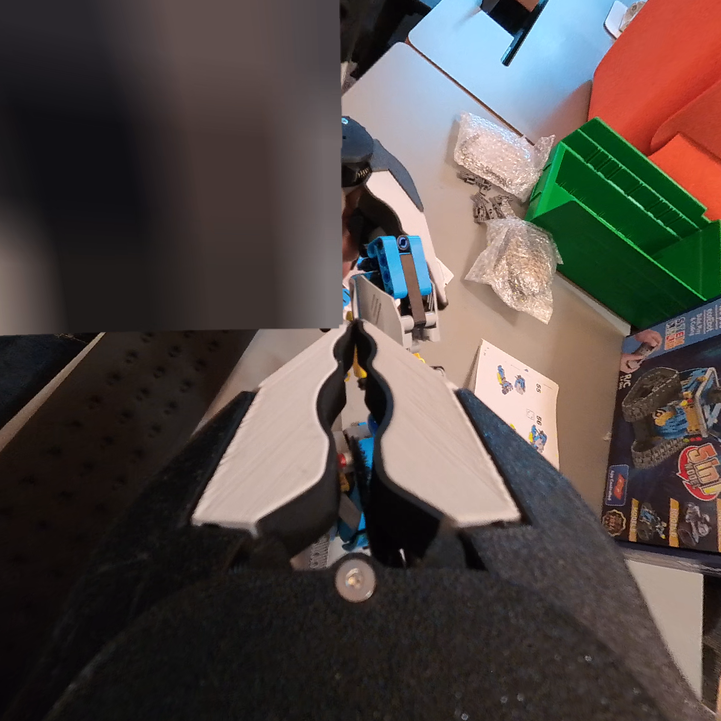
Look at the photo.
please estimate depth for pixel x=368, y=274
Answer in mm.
185 millimetres

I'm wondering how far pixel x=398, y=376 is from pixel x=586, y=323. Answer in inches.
21.8 inches

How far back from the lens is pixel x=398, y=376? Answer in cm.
10.1 centimetres

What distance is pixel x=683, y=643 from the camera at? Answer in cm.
41.4 centimetres

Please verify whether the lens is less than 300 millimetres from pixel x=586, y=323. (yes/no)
no

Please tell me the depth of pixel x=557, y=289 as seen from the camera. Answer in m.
0.535 metres

